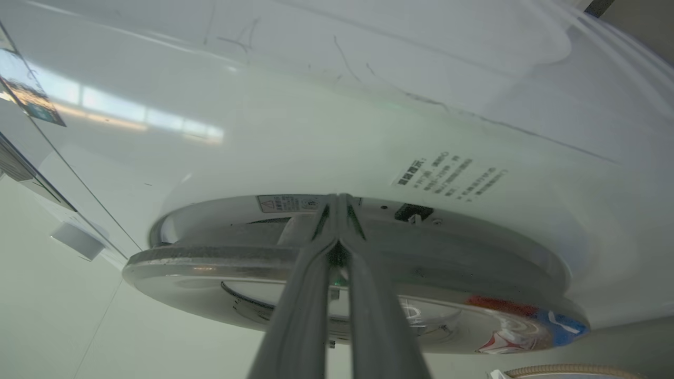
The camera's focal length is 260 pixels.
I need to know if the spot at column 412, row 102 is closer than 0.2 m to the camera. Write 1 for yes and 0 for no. 1
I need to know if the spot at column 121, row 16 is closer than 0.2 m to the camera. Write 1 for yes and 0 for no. 1
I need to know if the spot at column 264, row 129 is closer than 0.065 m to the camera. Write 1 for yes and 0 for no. 0
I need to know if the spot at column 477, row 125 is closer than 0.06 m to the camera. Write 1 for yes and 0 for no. 0
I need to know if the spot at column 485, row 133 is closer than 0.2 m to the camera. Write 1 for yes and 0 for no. 1
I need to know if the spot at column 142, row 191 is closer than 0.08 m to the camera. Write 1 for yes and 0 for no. 0
